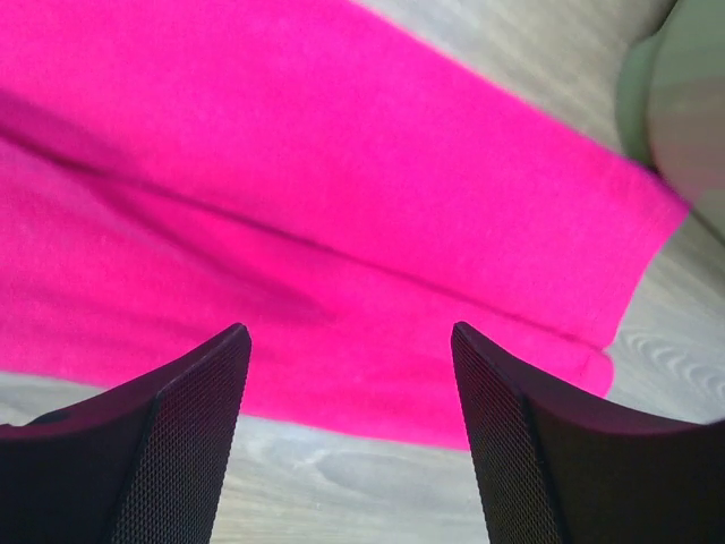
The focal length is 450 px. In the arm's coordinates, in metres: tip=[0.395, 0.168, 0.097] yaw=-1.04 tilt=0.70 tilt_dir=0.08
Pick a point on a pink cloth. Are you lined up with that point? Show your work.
Pink cloth: pixel (278, 167)
Spot straight below the gripper: (299, 277)
Offset right in the picture: about -0.008 m
Offset up in the picture: about 0.053 m
Picture right, in the arm's axes = (cos(yaw), sin(yaw)) = (cos(-1.04), sin(-1.04)) = (0.506, -0.862)
Picture up, in the arm's axes = (-sin(yaw), cos(yaw)) = (0.862, 0.506)
Move = offset right * picture right + offset up * picture up = -0.008 * (0.506, -0.862) + 0.053 * (0.862, 0.506) = (0.042, 0.034) m
Target = tip + move = (0.395, 0.168) + (0.042, 0.034) = (0.437, 0.202) m
Length of the move = sqrt(0.042^2 + 0.034^2) = 0.054 m
Lined up (within 0.02 m)? 0.054 >= 0.02, so no
